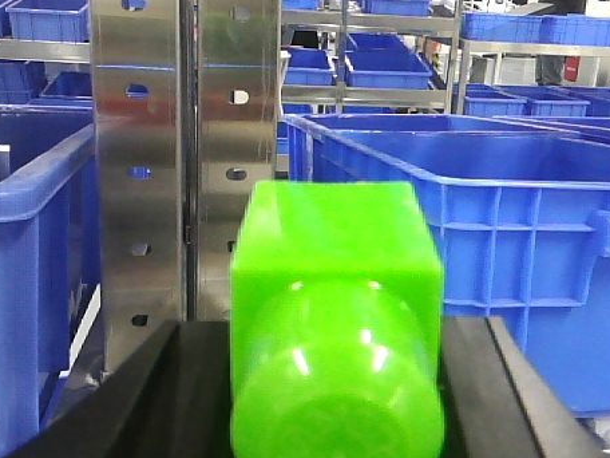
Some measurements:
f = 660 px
Find the distance between the spot at pixel 84,443 and the camera.
(A) 0.082m (B) 0.140m

(A)

Find the distance between the green block at 332,265 and the camera.
(A) 0.055m (B) 0.151m (C) 0.091m

(C)

Find the distance between the spot at pixel 163,241 and the camera.
(A) 1.491m (B) 0.407m (C) 0.779m (D) 2.853m

(B)

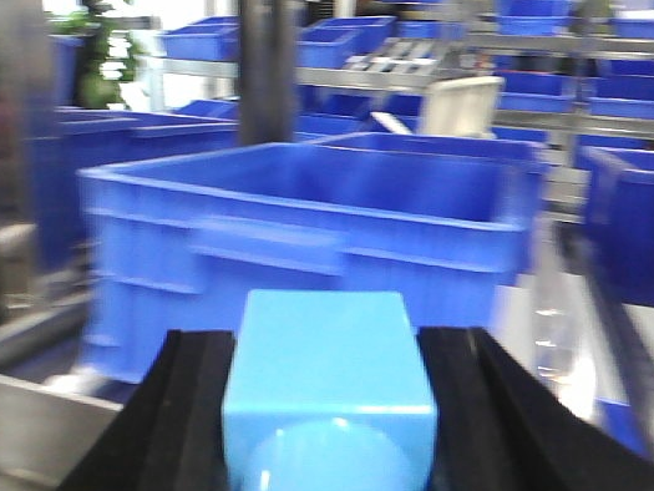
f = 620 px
Find the distance between the light blue block at 329,389 and the camera.
(A) 0.056m (B) 0.099m (C) 0.175m

(B)

Find the distance between the open blue bin at 310,227 and the camera.
(A) 0.221m (B) 0.420m (C) 0.799m

(B)

Find the distance between the spot at pixel 65,261 and the camera.
(A) 0.649m (B) 0.393m (C) 1.770m (D) 1.072m

(A)

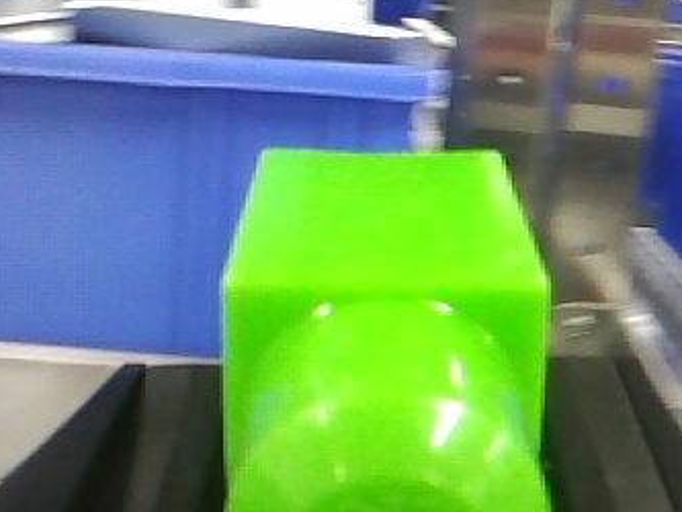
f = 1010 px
Find the distance between the spot at pixel 254,297 and the camera.
(A) 0.093m (B) 0.304m (C) 0.138m (D) 0.205m

(A)

Find the distance between the blue bin at 78,185 and the camera.
(A) 0.496m (B) 0.153m (C) 0.085m (D) 0.276m

(A)

Find the distance between the spot at pixel 297,119 and the camera.
(A) 0.475m (B) 1.153m (C) 0.740m (D) 1.797m

(A)

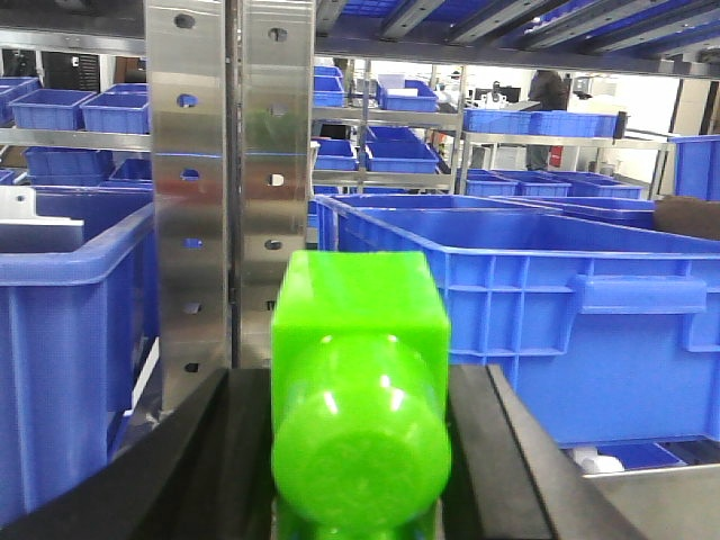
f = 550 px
Find the distance between the spot at pixel 39,330 and the camera.
(A) 0.141m (B) 0.303m

(B)

Find the distance between the green block at 360,372 and the camera.
(A) 0.083m (B) 0.126m

(A)

Find the distance between the spot at pixel 415,240 and the camera.
(A) 0.287m (B) 0.457m (C) 0.729m (D) 1.162m

(B)

